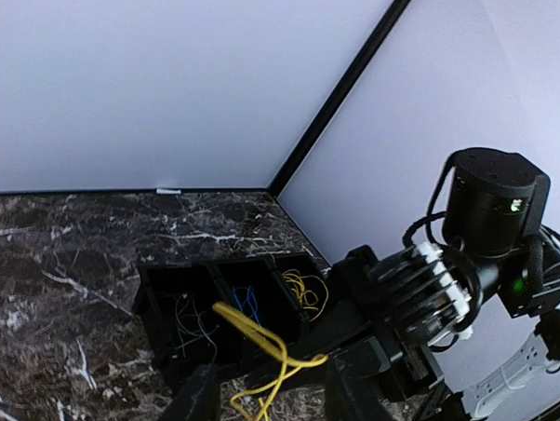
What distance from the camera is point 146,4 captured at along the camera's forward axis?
394 millimetres

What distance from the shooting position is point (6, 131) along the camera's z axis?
37.5cm

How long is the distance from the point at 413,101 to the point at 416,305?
2.287 ft

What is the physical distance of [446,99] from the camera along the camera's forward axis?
669mm

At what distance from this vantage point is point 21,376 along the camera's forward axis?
0.258 meters

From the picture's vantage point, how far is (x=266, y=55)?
61.8 cm

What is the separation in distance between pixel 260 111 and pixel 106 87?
1.214ft

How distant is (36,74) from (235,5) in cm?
35.8

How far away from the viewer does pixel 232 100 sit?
65.7 centimetres

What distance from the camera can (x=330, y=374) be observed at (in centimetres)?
9.1

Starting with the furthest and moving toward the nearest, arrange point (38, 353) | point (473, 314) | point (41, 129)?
point (41, 129) → point (38, 353) → point (473, 314)

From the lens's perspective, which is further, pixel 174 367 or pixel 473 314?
pixel 174 367

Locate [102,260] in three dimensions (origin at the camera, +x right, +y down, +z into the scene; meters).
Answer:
(-0.288, 0.082, 0.462)

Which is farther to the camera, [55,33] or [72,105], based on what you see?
[72,105]

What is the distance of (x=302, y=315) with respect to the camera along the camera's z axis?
0.507 metres

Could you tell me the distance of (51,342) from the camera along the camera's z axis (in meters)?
0.316

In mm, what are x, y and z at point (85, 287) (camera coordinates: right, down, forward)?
(-291, 116, 408)

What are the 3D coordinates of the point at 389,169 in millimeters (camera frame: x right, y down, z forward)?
(279, -105, 780)

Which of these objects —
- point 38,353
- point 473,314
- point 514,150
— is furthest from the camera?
point 514,150

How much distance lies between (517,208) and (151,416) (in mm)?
211

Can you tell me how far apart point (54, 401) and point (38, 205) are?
34.2 cm

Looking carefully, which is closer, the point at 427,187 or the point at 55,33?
the point at 55,33

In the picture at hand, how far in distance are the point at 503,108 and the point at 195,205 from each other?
2.446ft
